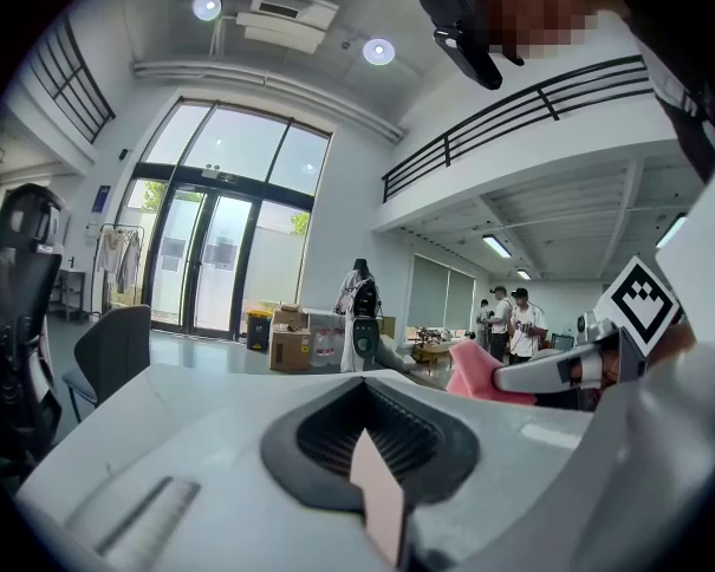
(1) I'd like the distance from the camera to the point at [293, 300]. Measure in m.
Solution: Estimated at 2.922 m.
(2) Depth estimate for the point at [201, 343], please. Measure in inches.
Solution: 80.3 in.
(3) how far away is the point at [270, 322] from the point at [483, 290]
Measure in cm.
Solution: Around 643.1 cm, point to point.
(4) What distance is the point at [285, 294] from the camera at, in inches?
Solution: Roughly 112.8 in.
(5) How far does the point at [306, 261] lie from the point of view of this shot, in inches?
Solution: I'd say 110.7 in.
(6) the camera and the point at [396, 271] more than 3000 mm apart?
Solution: Yes.
